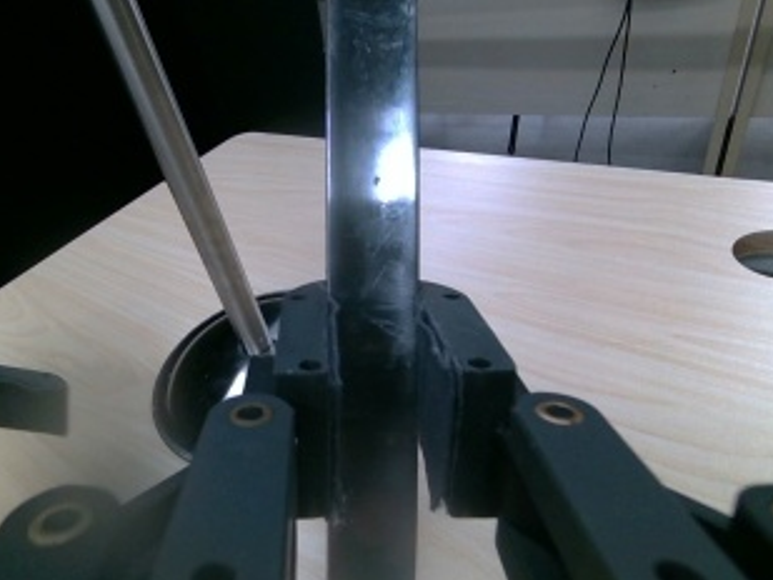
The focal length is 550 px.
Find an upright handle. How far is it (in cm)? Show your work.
Pixel: (368, 146)
Edge pixels: (331, 295), (416, 294)
Size in pixels = √((416 − 331)² + (295 − 294)²) = 85 px
Actual size ≈ 1.4 cm
Depth = focal length × actual size / size in pixels = 550 × 1.4 / 85 = 9.1 cm
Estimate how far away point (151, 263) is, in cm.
48.0
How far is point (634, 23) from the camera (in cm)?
116.4
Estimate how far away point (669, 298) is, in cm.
30.7
